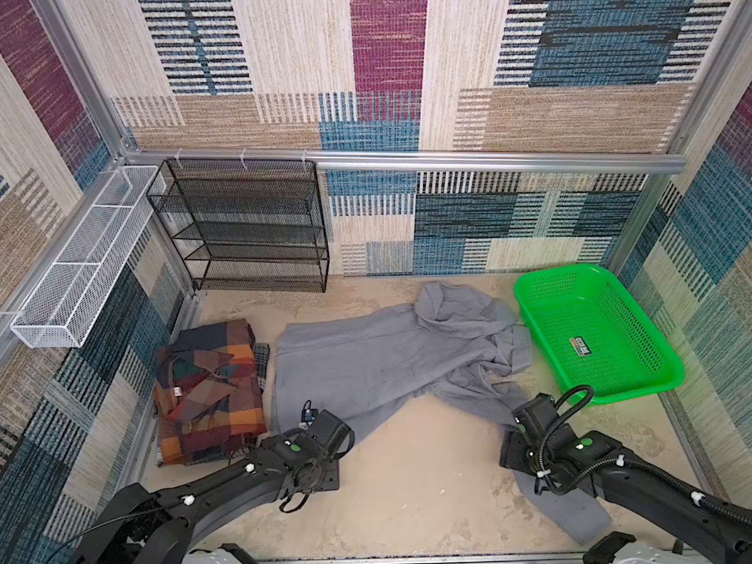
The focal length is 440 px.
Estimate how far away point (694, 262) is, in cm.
93.7
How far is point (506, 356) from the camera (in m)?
1.008
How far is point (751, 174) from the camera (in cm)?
78.6
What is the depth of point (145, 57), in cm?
81.5
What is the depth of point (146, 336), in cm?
106.1
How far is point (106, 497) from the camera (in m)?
0.893
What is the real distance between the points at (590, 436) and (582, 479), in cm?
6.8
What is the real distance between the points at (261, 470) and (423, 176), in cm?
75.7
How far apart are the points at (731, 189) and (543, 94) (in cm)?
39.8
